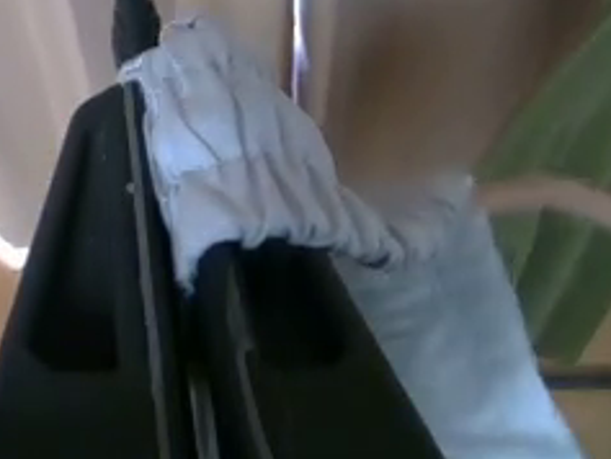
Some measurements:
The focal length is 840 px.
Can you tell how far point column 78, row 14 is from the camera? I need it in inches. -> It's 31.3 inches away.
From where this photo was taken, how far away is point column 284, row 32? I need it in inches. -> About 33.5 inches.
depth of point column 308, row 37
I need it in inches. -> About 33.4 inches.
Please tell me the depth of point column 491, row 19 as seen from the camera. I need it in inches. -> I'd estimate 33.7 inches.
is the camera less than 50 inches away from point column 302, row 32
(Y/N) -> Y
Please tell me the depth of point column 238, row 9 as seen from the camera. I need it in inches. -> 31.8 inches or so.
